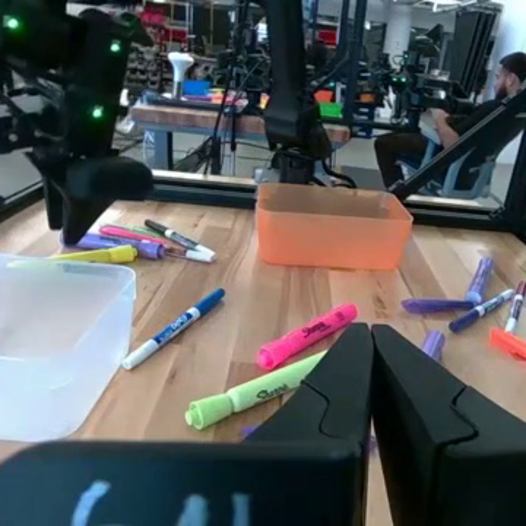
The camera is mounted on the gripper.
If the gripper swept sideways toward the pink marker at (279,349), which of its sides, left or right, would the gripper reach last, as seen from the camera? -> Left.
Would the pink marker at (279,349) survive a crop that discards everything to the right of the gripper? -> Yes.
